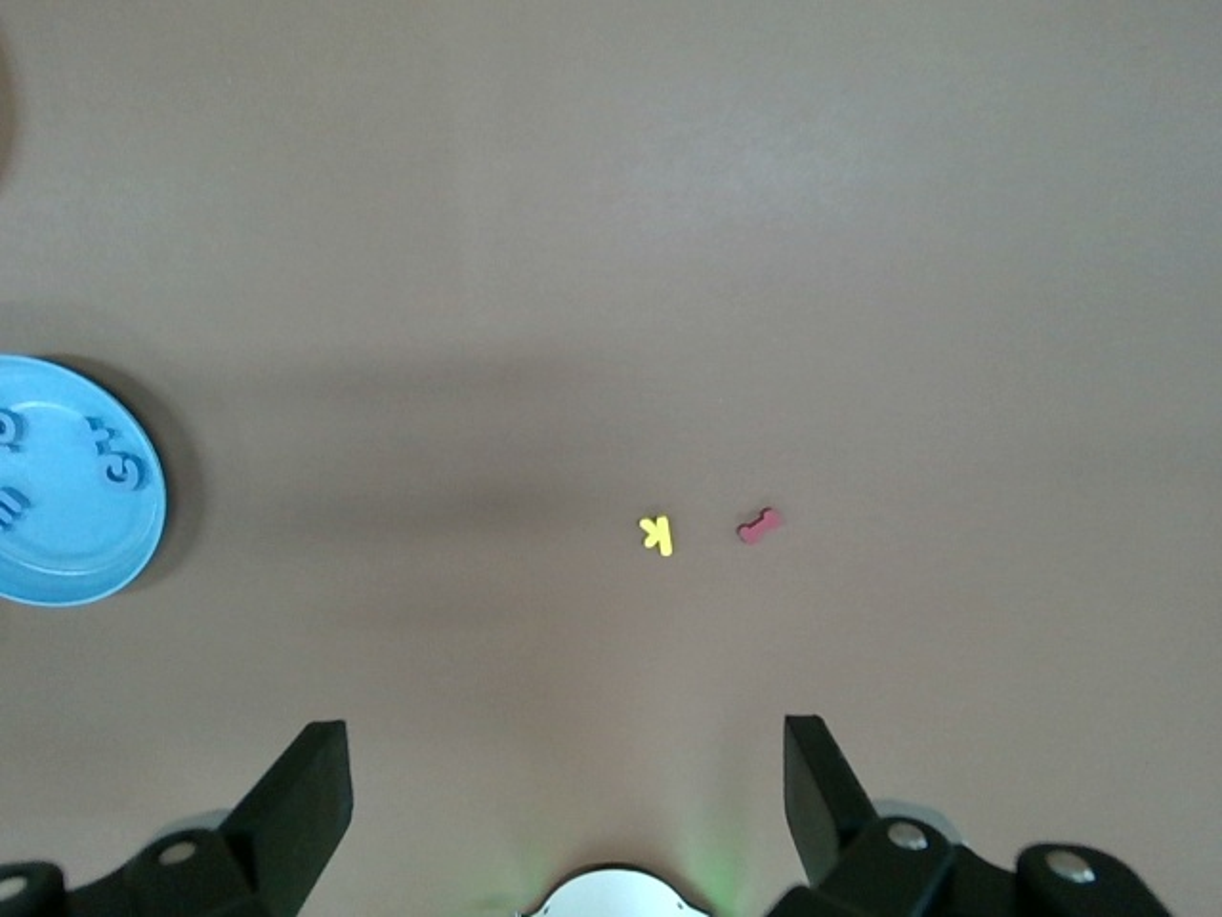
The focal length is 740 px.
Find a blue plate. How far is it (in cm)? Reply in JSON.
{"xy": [83, 482], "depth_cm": 57.2}
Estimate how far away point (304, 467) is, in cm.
57.7
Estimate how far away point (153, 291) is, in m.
0.540
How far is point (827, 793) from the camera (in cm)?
11.7
